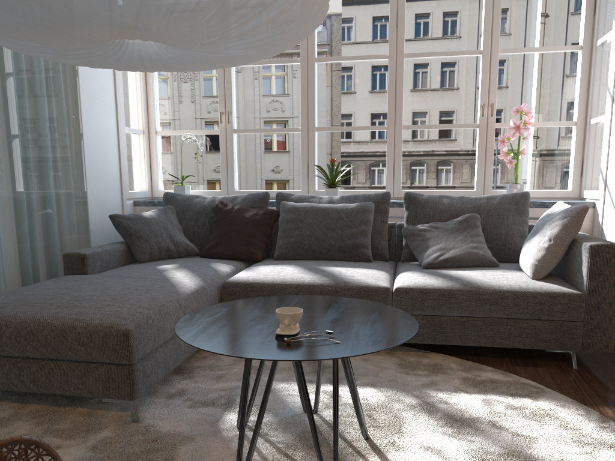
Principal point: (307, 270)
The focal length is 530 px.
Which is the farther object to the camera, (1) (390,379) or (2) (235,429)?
(1) (390,379)

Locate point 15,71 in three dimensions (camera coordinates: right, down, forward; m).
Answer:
(-1.64, -1.12, 2.99)

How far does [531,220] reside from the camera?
12.4 feet

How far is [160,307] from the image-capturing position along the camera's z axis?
235cm

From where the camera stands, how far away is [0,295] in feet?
8.29

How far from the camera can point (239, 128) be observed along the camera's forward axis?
61259 mm

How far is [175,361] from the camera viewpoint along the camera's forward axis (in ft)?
8.07

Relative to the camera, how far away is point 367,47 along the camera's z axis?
56494 millimetres

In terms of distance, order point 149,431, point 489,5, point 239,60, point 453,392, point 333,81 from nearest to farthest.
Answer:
point 149,431 < point 239,60 < point 453,392 < point 489,5 < point 333,81

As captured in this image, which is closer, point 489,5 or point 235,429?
point 235,429

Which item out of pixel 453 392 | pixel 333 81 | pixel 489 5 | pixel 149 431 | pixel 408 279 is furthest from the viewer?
pixel 333 81

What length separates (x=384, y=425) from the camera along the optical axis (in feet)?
6.86

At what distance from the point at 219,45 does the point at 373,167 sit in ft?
190

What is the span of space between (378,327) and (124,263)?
88.3 inches

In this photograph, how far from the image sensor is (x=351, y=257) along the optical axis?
346 centimetres

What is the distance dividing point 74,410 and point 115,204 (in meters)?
2.16

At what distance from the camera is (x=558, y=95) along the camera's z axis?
47805mm

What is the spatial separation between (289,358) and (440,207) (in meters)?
2.37

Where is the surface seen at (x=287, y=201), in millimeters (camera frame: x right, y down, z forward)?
(-136, -478, 3711)

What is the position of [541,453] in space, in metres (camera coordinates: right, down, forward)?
(0.82, 0.64, 1.87)

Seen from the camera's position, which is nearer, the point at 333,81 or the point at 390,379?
the point at 390,379

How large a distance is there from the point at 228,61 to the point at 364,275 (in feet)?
4.52

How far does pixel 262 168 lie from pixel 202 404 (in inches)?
2381
